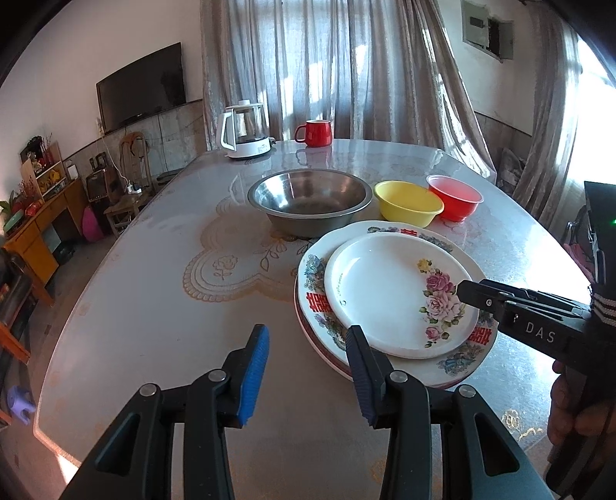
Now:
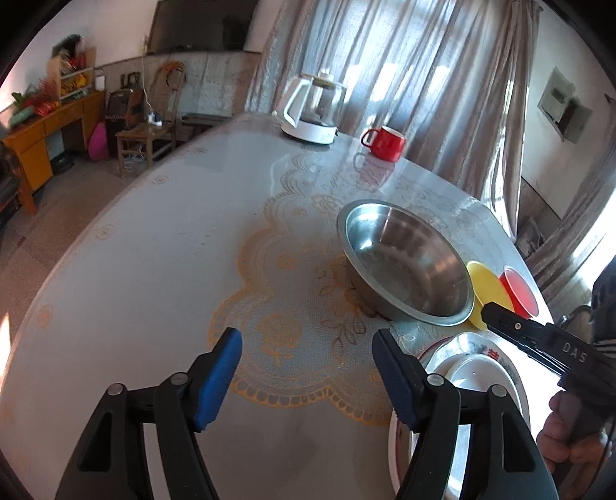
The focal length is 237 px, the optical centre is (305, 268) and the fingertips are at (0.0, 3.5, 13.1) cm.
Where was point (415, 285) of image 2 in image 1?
[327, 208]
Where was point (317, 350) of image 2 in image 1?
[250, 266]
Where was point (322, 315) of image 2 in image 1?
[254, 249]
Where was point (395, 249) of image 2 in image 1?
[305, 197]
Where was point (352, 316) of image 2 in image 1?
[276, 244]
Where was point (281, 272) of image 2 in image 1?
[227, 235]
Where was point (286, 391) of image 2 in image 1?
[229, 291]
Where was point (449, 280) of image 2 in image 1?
[352, 194]
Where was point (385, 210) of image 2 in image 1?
[285, 177]
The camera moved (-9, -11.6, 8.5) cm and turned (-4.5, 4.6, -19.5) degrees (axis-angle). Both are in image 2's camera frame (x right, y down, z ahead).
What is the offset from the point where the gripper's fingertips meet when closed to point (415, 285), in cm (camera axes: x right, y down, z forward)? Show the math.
Same point in image 1: (327, 208)
Lens distortion: too large to triangulate
Estimated depth ≈ 26.1 cm
Right of the camera ≈ 13.2 cm
Down from the camera ≈ 2.1 cm
From the fingertips = (right, down, depth) - fingertips = (13.2, 2.1, 26.1) - (0.0, 3.5, 13.1) = (13.2, -1.4, 13.0) cm
Is that point where the fingertips would close? no
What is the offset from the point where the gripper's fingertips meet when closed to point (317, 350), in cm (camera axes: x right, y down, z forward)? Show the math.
Same point in image 1: (250, 266)
Lens distortion: small
Corrected for the turn = (250, 266) rotated by (4.5, -4.6, 19.5) degrees = (237, 225)
Shift in y = 225 - 350 = -125 px
Pixels from centre = 225 - 268 = -43 px
Depth = (focal length × move down - pixels from centre × move ahead) / shift = (237 × (-11.6) - (-43) × 8.5) / (-125) = (-2749.2 - (-365.5)) / (-125) = -2383.7 / (-125) = 19.1 cm
Right of the camera ≈ 1.0 cm
Down from the camera ≈ 6.9 cm
From the fingertips = (right, down, depth) - fingertips = (1.0, 6.9, 19.1) - (0.0, 3.5, 13.1) = (1.0, 3.4, 6.0) cm
Is that point where the fingertips would close? no
